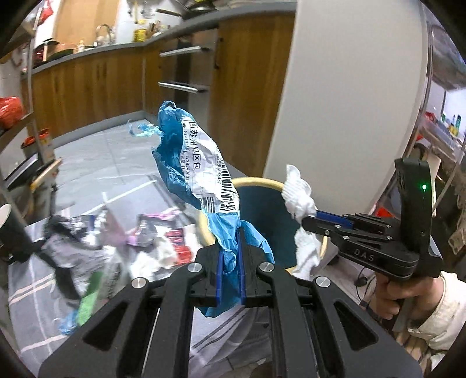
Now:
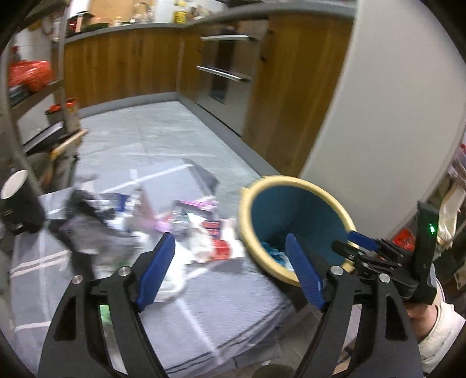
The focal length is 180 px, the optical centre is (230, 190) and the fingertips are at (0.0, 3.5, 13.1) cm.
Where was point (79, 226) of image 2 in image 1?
[56, 244]
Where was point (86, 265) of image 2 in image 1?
[67, 279]
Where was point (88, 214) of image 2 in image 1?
[63, 233]
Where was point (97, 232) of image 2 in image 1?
[71, 248]
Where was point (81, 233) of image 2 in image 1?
[59, 250]
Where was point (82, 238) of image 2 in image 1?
[60, 254]
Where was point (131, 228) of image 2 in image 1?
[101, 243]
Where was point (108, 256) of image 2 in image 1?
[82, 267]
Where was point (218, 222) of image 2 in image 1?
[181, 230]
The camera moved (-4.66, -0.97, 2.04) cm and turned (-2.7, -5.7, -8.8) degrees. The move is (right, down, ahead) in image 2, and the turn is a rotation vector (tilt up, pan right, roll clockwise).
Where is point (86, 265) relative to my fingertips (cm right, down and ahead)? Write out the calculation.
Match in image 1: (67, 279)
Lens distortion: too large to triangulate
Depth by eye ≈ 13.9 cm
Right of the camera ≈ -16.2 cm
Down from the camera ≈ 8.4 cm
Offset = (right, down, depth) − fingertips = (-16.2, 8.4, 13.9) − (0.0, 3.5, 13.1) = (-16.2, 4.9, 0.8) cm
Is that point where the fingertips would close? no
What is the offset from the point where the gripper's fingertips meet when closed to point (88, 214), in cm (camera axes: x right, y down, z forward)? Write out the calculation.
Match in image 1: (63, 233)
Lens distortion: significant, but it mostly cancels in the depth
Corrected for the turn = (63, 233) rotated by (2.7, 5.7, 8.8) degrees = (91, 199)
Shift in y = 199 − 214 = -15 px
Pixels from centre = 199 − 190 = 9 px
Depth = (focal length × move down − pixels from centre × move ahead) ÷ shift = (180 × (-0.97) − 9 × 2.04) ÷ (-15) = (-174.6 − 18.36) ÷ (-15) = -192.96 ÷ (-15) = 12.9 cm
Right of the camera ≈ -13.5 cm
Down from the camera ≈ 2.2 cm
Offset = (right, down, depth) − fingertips = (-13.5, 2.2, 12.9) − (0.0, 3.5, 13.1) = (-13.5, -1.3, -0.2) cm
Is that point where the fingertips would close? no
